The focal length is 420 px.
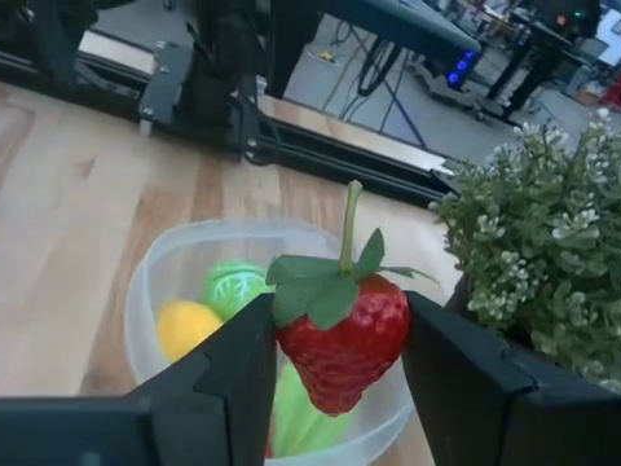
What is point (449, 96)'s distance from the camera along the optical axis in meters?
4.08

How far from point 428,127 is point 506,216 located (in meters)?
3.35

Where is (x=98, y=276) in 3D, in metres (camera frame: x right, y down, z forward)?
(-0.142, 0.029, 0.278)

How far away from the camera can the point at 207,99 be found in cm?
42.2

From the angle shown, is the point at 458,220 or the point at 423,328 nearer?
the point at 423,328

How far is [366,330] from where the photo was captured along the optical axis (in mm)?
89

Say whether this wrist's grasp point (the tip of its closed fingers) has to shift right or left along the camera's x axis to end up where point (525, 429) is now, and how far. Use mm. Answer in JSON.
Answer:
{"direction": "right", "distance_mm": 21}

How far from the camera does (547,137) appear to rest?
276 millimetres

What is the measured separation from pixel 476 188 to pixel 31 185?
32.0cm

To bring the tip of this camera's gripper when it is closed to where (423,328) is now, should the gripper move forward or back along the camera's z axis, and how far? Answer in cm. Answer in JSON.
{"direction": "back", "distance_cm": 2.3}

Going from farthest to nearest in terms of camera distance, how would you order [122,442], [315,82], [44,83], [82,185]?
[315,82] → [44,83] → [82,185] → [122,442]

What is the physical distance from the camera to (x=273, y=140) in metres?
0.47

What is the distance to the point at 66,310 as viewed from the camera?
25.1 cm

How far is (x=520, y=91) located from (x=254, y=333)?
4.75m

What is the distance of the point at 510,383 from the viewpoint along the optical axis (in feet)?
0.20

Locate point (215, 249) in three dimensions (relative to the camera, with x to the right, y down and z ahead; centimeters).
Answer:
(-6.8, 1.1, 29.7)

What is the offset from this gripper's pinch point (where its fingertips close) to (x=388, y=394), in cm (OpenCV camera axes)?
(4.1, 8.1, 15.2)

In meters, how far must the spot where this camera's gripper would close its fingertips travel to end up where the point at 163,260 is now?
0.18

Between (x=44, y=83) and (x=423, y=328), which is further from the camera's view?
(x=44, y=83)

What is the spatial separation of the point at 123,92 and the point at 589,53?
503.1 centimetres

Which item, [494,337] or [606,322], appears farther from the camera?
[606,322]

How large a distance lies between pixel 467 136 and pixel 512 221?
3684mm

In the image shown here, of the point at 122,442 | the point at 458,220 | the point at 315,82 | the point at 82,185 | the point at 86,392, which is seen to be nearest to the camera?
the point at 122,442

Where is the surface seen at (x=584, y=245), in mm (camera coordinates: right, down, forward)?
(142, 6, 221)

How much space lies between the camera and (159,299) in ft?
0.83

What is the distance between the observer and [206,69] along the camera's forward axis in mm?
406

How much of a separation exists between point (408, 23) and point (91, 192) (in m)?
0.71
